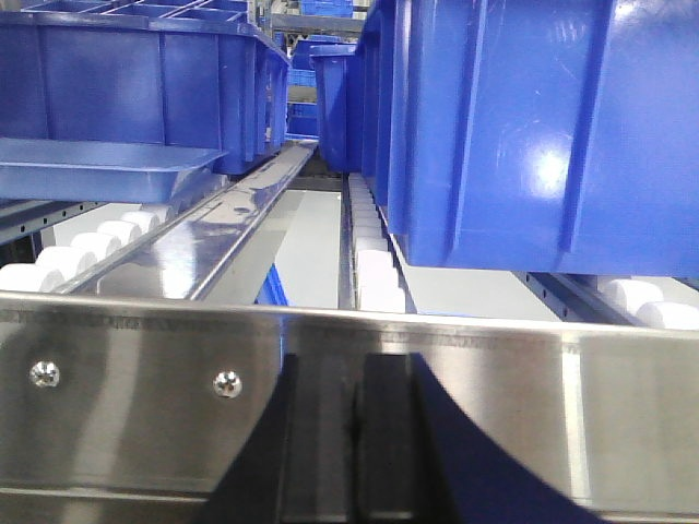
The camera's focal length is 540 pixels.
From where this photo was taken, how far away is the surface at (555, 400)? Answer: About 19.7 cm.
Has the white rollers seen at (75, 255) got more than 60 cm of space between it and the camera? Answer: No.
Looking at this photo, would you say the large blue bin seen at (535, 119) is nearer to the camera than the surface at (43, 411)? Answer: No.
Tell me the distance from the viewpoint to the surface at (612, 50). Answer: About 27.2 cm.
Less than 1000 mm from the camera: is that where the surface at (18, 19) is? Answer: Yes.
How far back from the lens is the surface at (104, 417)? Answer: Approximately 19.0 cm.
